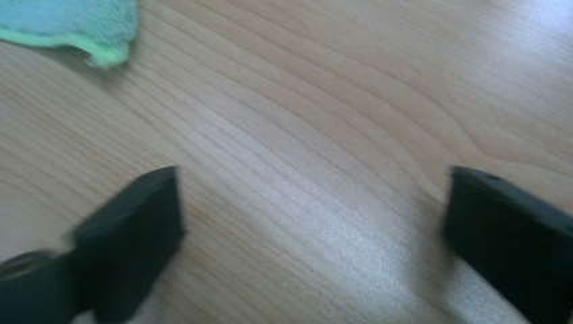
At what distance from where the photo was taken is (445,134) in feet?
0.38

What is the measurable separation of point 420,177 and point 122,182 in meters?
0.11

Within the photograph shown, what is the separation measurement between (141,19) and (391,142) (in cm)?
13.3

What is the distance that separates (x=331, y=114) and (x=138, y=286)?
0.291ft

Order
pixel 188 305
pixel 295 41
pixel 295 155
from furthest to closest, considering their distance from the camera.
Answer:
pixel 295 41, pixel 295 155, pixel 188 305

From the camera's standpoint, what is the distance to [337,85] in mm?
126

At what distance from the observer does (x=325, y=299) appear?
91 mm

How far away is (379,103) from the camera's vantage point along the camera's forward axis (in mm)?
122

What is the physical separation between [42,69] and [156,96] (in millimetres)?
57

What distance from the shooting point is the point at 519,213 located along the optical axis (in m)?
0.06

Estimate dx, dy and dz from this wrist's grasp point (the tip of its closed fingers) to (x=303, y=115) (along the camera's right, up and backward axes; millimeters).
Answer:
(-2, 25, -7)

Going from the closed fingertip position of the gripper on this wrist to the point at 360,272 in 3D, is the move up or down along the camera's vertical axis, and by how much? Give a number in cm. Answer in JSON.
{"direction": "down", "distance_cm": 2.9}

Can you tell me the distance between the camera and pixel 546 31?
0.14 meters

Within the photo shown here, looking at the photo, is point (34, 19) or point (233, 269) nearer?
point (233, 269)

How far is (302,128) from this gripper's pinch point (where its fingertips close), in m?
0.02

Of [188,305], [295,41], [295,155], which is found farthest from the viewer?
[295,41]

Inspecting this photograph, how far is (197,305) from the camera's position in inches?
3.56

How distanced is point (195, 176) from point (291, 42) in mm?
76

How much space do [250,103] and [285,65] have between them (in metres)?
0.03

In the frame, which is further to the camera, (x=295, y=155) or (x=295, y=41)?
(x=295, y=41)

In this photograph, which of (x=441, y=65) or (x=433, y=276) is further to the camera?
(x=441, y=65)

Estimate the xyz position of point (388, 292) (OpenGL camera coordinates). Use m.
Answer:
(0.032, -0.041, -0.092)

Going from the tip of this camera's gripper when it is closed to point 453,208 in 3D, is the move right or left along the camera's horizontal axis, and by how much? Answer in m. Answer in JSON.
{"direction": "right", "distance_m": 0.038}

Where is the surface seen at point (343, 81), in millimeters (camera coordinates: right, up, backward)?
(25, 35, -127)

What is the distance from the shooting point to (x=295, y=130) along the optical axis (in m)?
0.12

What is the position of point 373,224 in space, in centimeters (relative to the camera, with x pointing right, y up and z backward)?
(3.0, -2.2, -10.1)

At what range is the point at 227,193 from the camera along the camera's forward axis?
0.347 ft
